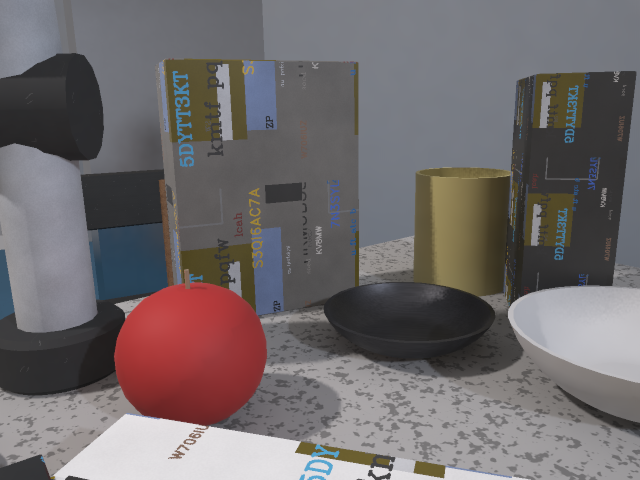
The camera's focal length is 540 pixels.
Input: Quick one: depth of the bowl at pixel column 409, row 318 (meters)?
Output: The depth is 0.421 m.
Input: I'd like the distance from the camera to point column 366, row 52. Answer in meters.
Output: It's 3.425 m away.
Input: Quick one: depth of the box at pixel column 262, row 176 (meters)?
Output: Around 0.420 m.
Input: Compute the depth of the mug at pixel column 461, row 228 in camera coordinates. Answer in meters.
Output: 0.466 m, roughly.
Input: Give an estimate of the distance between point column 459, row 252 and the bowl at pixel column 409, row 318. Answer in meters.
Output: My estimate is 0.088 m.
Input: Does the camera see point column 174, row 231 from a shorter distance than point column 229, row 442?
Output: no
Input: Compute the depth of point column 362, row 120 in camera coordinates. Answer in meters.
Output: I'd estimate 3.532 m.
